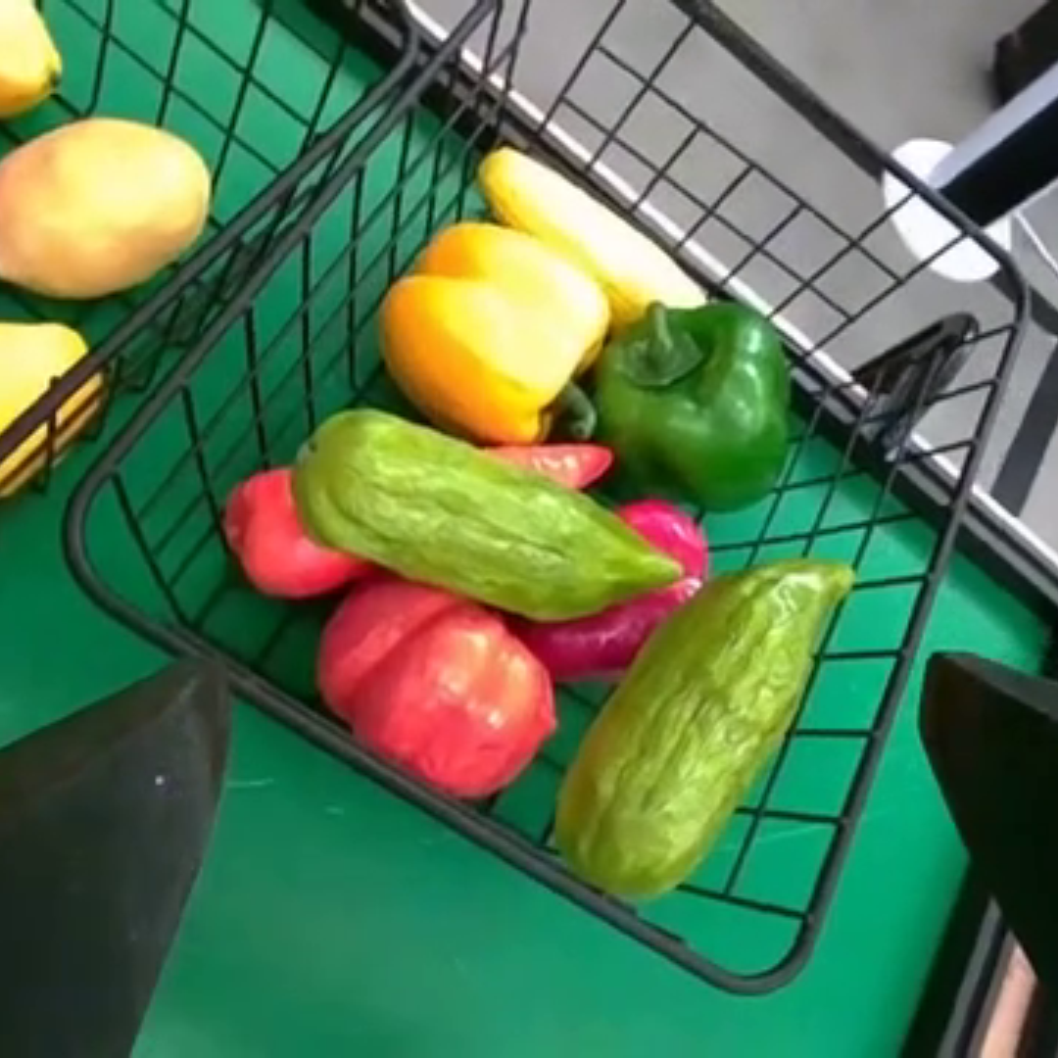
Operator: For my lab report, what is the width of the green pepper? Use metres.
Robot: 0.074 m
